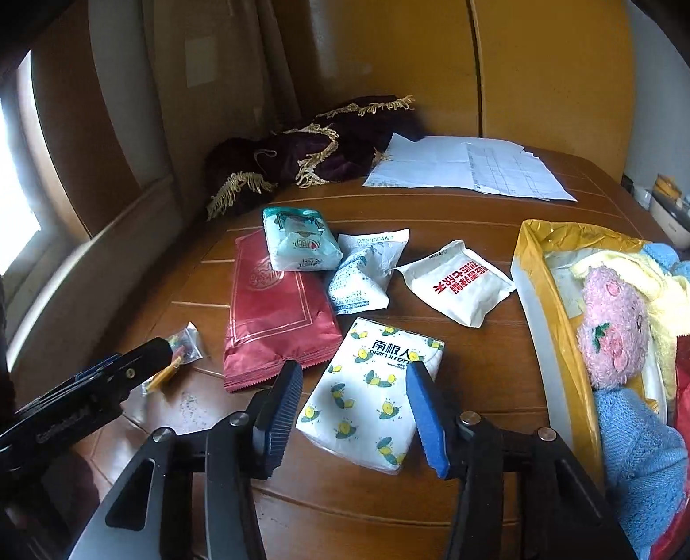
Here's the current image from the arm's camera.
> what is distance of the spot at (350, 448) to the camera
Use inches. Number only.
4.0
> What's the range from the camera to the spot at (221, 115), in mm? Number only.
346
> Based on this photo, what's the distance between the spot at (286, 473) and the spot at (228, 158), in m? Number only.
0.389
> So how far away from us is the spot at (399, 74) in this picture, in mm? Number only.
435
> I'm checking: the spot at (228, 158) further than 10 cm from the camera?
yes
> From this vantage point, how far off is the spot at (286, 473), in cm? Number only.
11.7
